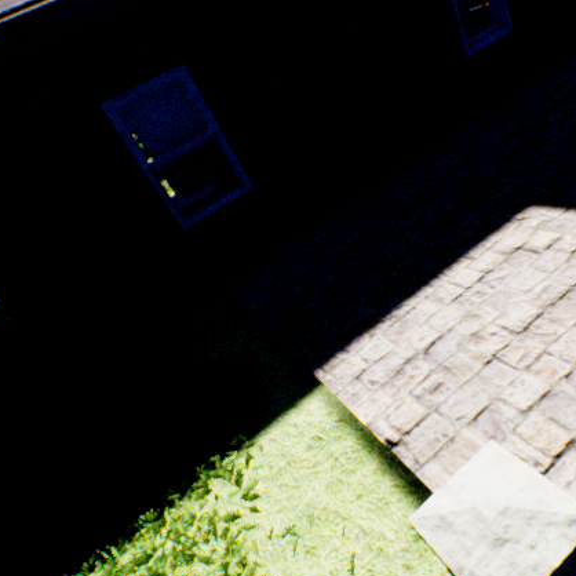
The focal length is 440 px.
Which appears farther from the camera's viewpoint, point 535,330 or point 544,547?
point 535,330

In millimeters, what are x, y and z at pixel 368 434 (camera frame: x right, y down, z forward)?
(532, 940, 2776)

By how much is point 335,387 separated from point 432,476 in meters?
1.04

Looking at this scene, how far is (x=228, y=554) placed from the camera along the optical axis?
2.60 meters

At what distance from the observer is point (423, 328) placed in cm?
316

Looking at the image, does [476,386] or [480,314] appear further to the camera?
[480,314]

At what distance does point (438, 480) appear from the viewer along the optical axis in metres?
2.16

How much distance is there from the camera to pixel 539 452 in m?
2.00

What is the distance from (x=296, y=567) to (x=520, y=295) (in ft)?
7.23

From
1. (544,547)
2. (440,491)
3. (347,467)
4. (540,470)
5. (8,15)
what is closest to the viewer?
(544,547)

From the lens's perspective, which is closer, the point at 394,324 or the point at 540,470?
the point at 540,470

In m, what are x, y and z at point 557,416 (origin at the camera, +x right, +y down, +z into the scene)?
(1.37, 0.65, 2.09)

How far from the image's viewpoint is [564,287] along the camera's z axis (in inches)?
109

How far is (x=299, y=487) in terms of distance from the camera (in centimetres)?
273

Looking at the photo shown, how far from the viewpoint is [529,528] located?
1.32 m

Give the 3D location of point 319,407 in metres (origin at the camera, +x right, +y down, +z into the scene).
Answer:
(0.25, 0.87, 3.19)

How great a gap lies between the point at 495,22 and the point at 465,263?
27.2 ft

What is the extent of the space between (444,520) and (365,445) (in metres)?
1.24

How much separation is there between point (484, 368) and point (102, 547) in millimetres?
2742

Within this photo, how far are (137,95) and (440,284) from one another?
3.93m

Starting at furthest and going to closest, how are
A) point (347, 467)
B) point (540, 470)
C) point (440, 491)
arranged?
point (347, 467)
point (540, 470)
point (440, 491)

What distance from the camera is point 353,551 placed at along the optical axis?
2.24 m

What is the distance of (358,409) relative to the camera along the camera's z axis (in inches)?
111
